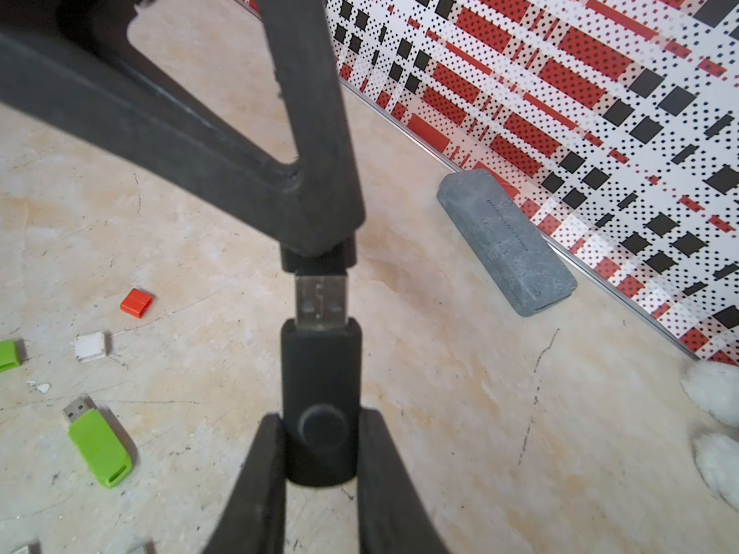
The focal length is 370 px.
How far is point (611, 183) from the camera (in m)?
0.429
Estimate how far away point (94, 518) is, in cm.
21.2
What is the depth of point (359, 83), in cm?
60.1
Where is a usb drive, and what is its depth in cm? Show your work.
Pixel: (109, 460)
Edges: (70, 403), (121, 479)
Size in the image = sqrt((121 - 70)^2 + (479 - 403)^2) = 92 px
Real size ≈ 5.7 cm
Depth = focal length * real size / size in the image = 370 * 5.7 / 92 = 22.9 cm
